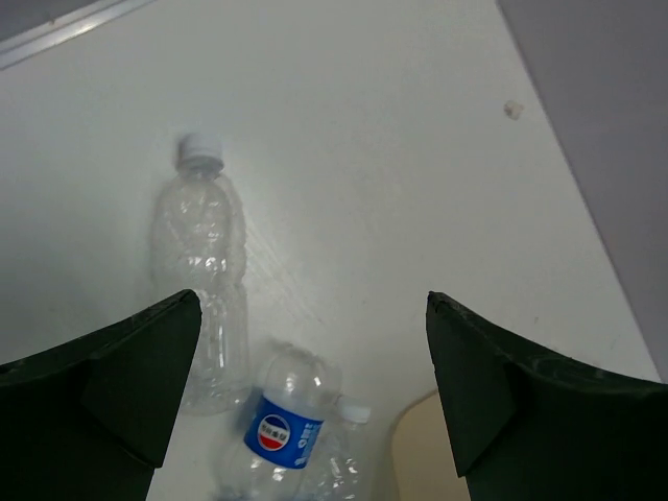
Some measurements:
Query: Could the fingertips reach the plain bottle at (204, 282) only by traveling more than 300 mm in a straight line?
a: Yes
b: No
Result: b
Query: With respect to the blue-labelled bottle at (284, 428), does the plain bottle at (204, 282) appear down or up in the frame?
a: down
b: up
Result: b
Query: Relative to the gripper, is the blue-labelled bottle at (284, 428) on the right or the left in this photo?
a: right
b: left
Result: b
